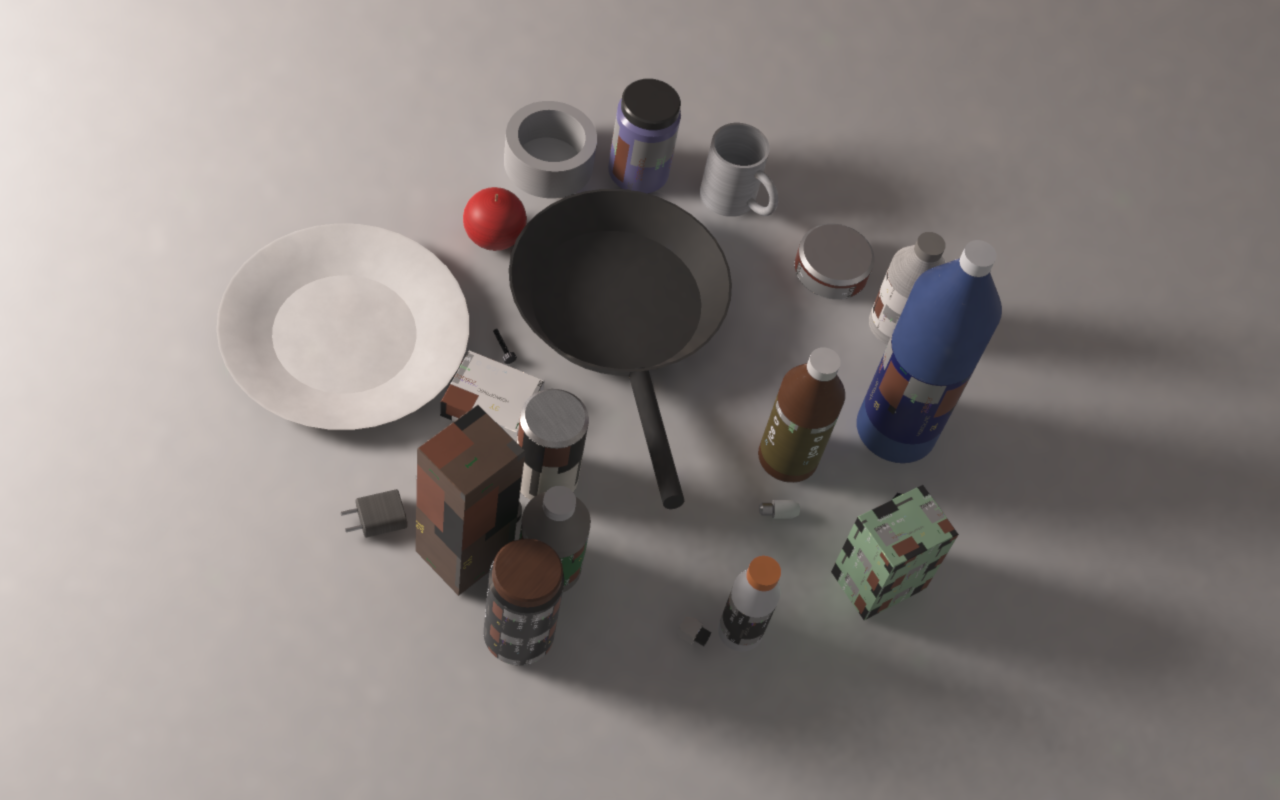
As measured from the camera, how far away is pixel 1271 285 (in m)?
1.99

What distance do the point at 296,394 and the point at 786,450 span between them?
1.644 feet

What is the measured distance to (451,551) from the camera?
159.6 cm

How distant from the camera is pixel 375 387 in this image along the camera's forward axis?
176.5cm

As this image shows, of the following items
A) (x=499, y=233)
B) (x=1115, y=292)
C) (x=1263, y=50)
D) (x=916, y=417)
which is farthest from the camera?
(x=1263, y=50)

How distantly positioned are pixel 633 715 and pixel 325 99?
0.81m

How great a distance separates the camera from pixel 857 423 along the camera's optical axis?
1.81m

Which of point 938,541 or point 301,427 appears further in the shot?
point 301,427

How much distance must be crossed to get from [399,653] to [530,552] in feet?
0.62

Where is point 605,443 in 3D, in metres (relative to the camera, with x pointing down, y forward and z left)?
(0.045, 1.767, 0.036)

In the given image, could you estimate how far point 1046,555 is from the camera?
5.771 ft

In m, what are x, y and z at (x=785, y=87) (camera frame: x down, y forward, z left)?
(-0.376, 2.058, -0.175)

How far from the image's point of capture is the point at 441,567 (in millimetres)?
1645

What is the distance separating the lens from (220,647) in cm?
160.1

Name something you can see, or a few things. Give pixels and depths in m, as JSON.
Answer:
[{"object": "plate", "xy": [342, 326], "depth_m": 1.799}, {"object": "bottle", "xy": [559, 528], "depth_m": 1.581}]

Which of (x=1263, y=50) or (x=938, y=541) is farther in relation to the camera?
(x=1263, y=50)

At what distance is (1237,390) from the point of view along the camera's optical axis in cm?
189.9

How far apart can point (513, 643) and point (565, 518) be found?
0.412 feet
